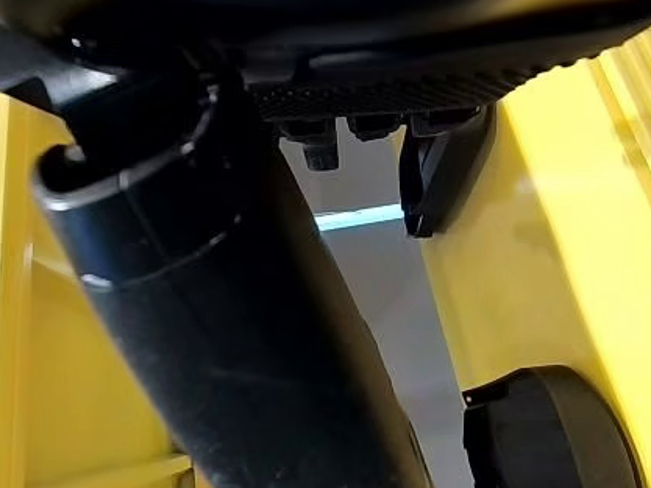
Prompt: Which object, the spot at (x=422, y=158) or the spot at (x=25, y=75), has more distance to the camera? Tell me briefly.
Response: The spot at (x=422, y=158) sits farther back.

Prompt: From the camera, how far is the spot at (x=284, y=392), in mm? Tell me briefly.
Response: Maybe 71 mm.

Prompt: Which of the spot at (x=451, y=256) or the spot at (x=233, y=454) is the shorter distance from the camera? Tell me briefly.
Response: The spot at (x=233, y=454) is closest.

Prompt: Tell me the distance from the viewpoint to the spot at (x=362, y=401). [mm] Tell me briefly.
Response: Roughly 78 mm from the viewpoint.

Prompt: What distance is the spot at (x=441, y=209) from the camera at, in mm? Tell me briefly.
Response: Looks like 570 mm.

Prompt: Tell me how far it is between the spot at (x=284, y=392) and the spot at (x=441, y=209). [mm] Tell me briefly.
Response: The distance is about 524 mm.

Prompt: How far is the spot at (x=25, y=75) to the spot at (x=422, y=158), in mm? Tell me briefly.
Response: Around 564 mm, point to point.

